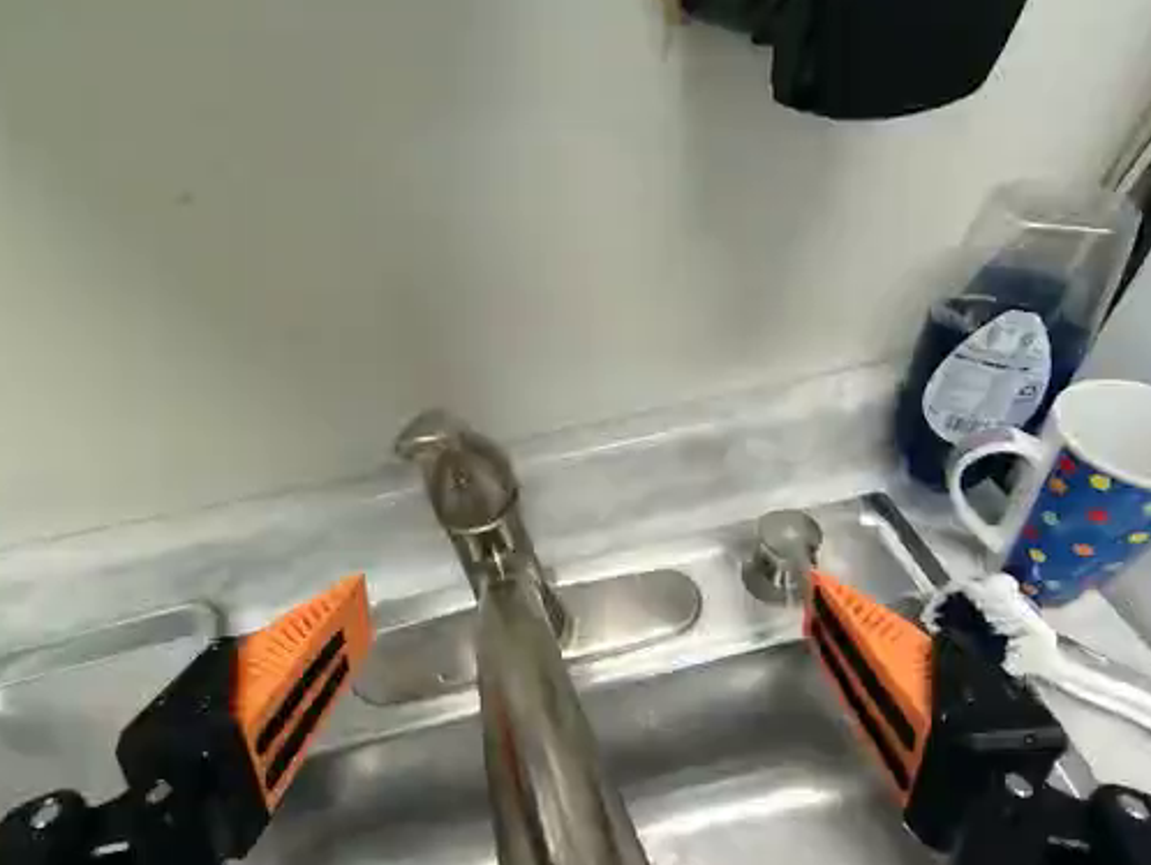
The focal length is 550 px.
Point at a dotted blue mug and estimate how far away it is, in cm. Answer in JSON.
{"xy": [1117, 505], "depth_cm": 30.0}
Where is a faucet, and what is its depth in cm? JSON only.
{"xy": [530, 741], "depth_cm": 17.3}
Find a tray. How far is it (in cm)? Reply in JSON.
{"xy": [77, 690], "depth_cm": 42.6}
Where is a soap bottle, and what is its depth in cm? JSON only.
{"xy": [999, 357], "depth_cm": 34.1}
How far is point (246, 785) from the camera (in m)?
0.118
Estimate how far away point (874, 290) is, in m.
0.396
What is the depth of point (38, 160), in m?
0.248
